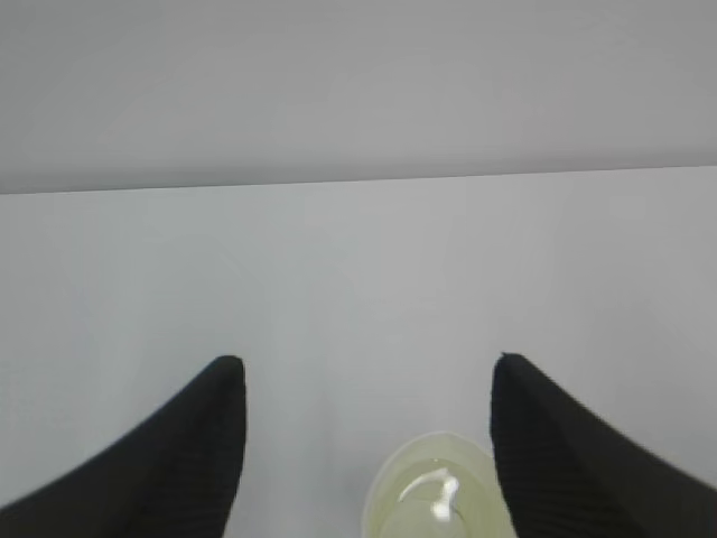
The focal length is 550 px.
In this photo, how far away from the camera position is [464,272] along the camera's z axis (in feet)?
1.414

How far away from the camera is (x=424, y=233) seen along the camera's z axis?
45.6 cm

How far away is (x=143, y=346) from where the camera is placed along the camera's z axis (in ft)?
1.264

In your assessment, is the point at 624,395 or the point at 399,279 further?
the point at 399,279

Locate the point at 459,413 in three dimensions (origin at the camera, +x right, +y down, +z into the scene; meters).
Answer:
(0.066, 0.105, 0.359)

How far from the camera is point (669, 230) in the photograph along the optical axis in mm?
463

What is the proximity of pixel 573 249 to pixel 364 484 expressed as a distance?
0.250 meters

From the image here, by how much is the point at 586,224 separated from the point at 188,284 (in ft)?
1.072

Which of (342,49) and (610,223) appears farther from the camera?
(610,223)

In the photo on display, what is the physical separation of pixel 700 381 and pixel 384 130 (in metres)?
0.302

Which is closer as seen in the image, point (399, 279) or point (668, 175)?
point (399, 279)

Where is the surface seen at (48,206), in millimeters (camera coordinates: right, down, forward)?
(-261, -37, 468)

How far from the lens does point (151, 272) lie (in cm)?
42.6

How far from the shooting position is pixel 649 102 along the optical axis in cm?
47.3

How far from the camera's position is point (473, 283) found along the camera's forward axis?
1.394 ft

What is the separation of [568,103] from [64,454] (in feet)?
1.485

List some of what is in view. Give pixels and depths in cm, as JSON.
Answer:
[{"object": "paper cup", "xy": [437, 498], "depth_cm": 29.8}]

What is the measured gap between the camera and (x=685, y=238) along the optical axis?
18.00 inches
